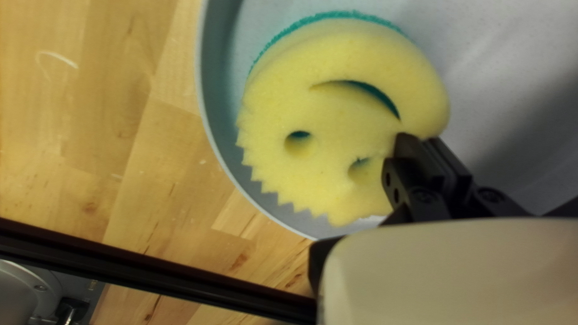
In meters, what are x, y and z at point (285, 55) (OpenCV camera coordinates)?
(0.000, -0.043, 0.129)

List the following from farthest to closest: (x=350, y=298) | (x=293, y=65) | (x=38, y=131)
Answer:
1. (x=38, y=131)
2. (x=293, y=65)
3. (x=350, y=298)

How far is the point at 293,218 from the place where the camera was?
0.22 metres

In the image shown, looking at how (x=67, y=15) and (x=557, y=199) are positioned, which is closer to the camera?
(x=67, y=15)

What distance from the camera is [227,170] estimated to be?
18.5 centimetres

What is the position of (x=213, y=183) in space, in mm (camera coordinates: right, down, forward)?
(-50, 15, 219)

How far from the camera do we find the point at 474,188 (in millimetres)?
114

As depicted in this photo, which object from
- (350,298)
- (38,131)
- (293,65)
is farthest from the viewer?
(38,131)

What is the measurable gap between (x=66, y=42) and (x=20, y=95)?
0.150 feet

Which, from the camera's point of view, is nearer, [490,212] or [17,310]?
[490,212]

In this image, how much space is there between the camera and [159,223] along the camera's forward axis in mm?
244

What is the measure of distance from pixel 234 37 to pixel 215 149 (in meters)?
0.06

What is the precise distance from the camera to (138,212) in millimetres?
236

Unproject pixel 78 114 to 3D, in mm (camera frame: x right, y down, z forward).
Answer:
(-118, -27, 181)

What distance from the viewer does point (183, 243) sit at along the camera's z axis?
0.26 m

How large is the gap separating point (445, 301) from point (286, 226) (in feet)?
0.53

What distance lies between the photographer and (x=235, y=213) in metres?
0.24

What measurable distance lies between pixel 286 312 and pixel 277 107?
24.1 centimetres

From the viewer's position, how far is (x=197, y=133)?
0.19 m

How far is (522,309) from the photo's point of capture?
0.06 metres

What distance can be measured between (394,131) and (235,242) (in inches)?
6.65

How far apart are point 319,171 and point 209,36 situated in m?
0.08

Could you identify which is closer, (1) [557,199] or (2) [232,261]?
(1) [557,199]
